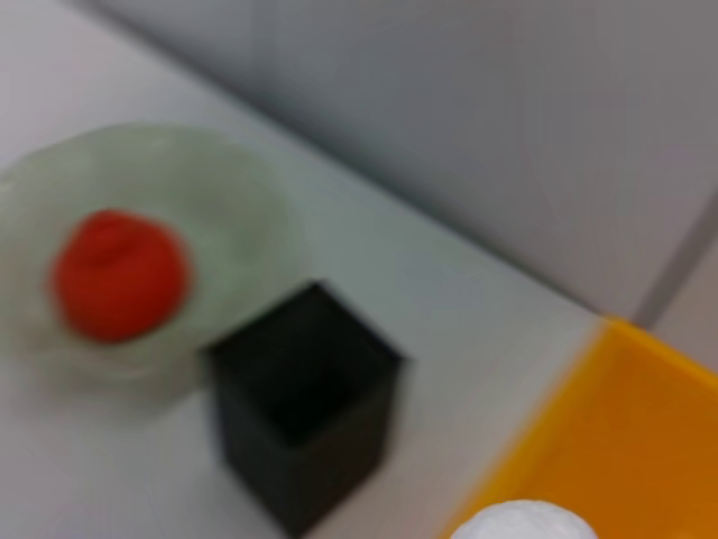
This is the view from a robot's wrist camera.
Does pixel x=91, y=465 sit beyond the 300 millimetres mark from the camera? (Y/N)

Y

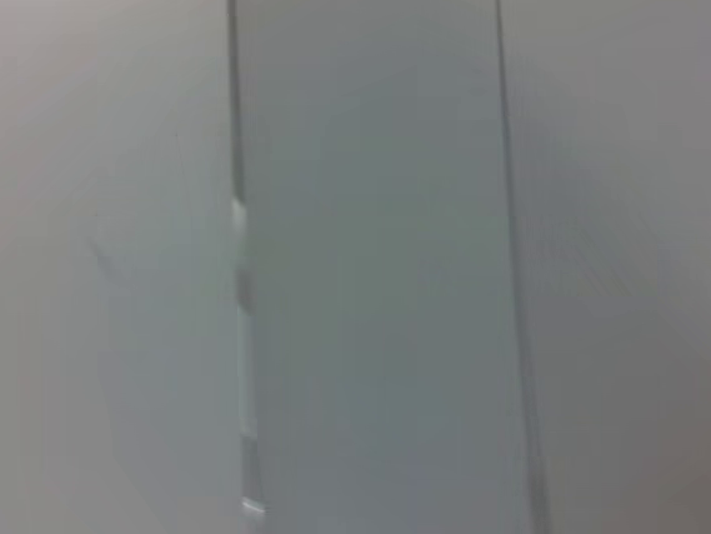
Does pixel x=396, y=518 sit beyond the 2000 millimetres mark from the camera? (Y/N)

N

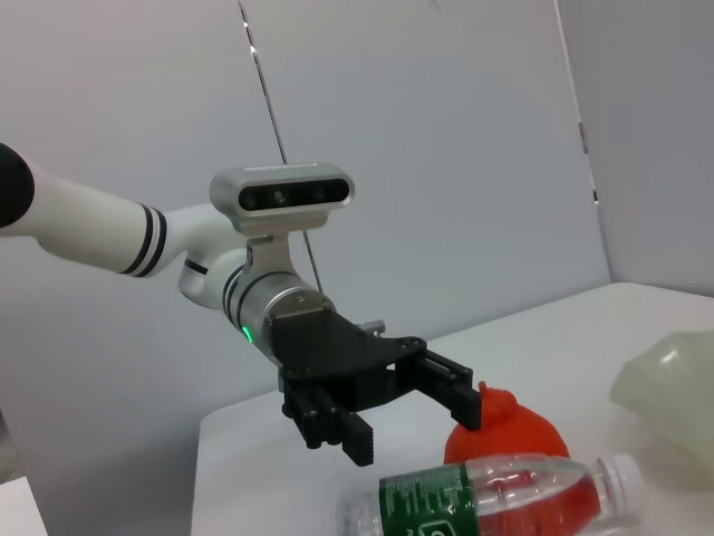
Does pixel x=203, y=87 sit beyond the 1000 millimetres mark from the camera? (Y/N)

N

